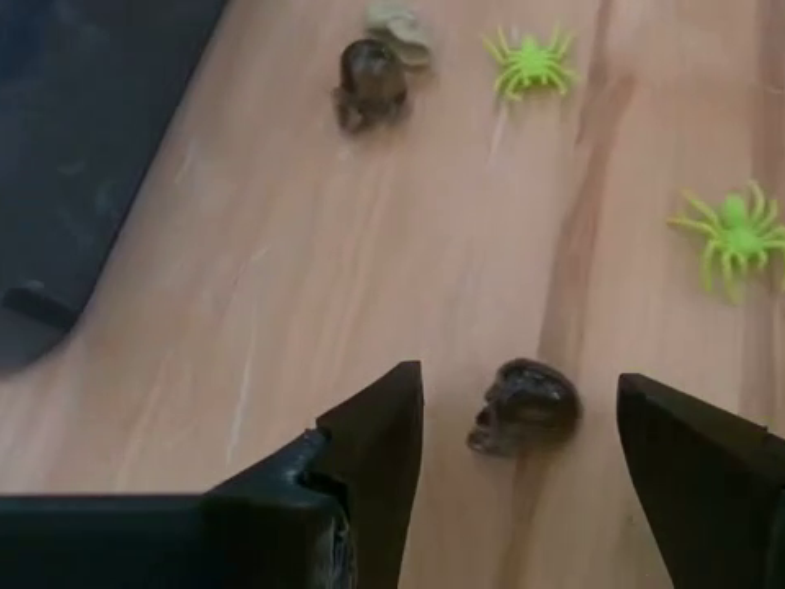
For the dark brown trinket at (530, 414), the width is 0.8 inches.
In the comparison between the green spider at (744, 234) and the dark brown trinket at (530, 414), the closer to the camera is the dark brown trinket.
The dark brown trinket at (530, 414) and the green spider at (744, 234) are 2.9 inches apart.
